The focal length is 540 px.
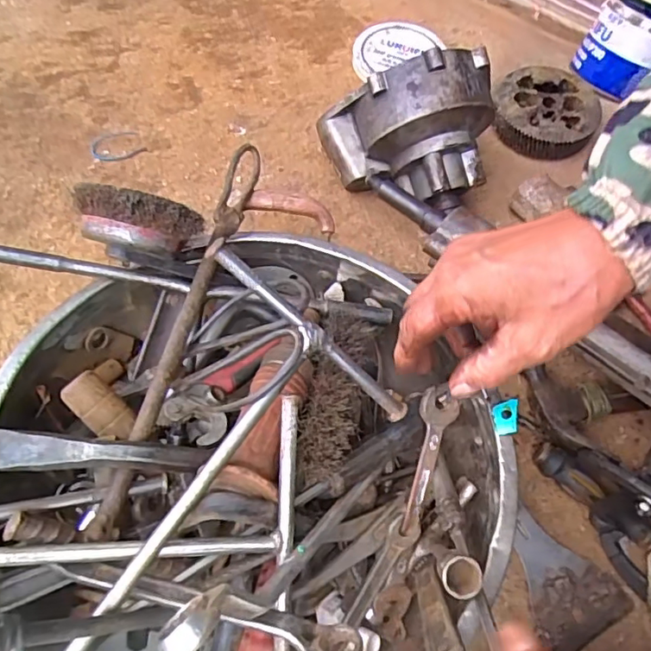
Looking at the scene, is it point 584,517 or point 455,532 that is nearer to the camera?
point 455,532

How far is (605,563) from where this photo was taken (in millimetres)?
437

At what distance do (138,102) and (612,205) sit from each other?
586 mm

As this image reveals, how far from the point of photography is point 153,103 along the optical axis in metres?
0.67

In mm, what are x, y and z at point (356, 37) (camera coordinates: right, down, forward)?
(43, -405, 762)

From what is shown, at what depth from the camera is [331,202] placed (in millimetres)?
605

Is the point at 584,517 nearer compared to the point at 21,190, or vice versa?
the point at 584,517

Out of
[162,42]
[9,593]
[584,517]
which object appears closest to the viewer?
[9,593]

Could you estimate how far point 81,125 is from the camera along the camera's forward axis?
0.64 metres

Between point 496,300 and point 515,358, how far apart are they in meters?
0.04

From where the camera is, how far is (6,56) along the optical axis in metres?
0.69

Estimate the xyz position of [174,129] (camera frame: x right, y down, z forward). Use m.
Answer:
(-0.178, -0.231, 0.640)

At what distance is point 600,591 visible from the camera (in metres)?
0.42

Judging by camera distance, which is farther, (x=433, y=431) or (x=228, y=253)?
(x=433, y=431)

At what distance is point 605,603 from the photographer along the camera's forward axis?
0.42 metres

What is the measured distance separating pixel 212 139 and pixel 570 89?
441mm

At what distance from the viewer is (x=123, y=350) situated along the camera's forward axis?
423mm

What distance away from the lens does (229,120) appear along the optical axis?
0.66 m

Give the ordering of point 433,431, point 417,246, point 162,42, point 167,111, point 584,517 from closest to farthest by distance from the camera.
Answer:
point 433,431, point 584,517, point 417,246, point 167,111, point 162,42

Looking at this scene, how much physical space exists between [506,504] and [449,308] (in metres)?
0.12

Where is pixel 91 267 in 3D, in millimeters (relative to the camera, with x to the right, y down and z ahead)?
(-161, -40, 373)

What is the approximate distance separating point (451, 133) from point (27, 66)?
544 mm

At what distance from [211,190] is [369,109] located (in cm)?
19.3
